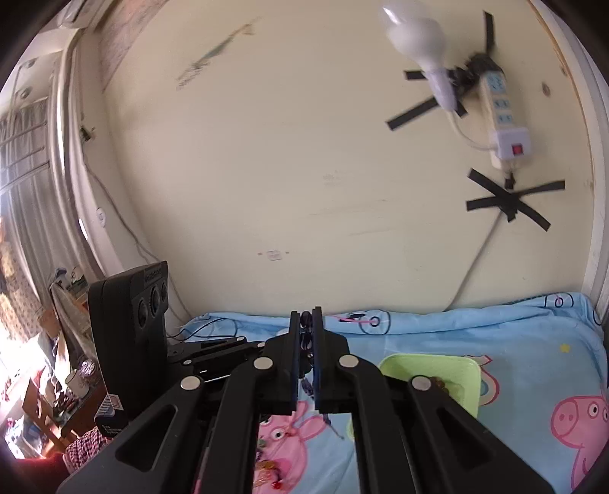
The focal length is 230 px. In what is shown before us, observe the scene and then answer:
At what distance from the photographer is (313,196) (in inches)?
17.26

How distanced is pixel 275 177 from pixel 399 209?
0.248m

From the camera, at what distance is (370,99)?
1.016 feet

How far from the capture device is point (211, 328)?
2.347ft

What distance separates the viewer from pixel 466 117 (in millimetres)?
255

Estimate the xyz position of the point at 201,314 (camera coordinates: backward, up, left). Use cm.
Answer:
(-83.3, -21.3, 41.2)

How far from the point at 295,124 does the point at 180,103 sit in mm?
350

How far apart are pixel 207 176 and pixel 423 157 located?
18.78 inches

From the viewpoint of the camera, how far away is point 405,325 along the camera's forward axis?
43.1cm

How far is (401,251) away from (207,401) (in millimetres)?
420

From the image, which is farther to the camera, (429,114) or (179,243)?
(179,243)

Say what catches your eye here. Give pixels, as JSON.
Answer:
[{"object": "brown bead bracelet", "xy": [438, 380]}, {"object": "blue cartoon-pig sheet", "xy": [533, 342]}]

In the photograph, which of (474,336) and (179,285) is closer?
(474,336)

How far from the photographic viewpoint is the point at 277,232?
1.678ft

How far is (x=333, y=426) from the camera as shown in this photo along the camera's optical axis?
30.5cm

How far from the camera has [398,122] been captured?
31.2 centimetres

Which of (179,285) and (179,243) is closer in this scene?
(179,243)

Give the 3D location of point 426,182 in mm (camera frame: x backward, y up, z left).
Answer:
(-341, 130, -201)
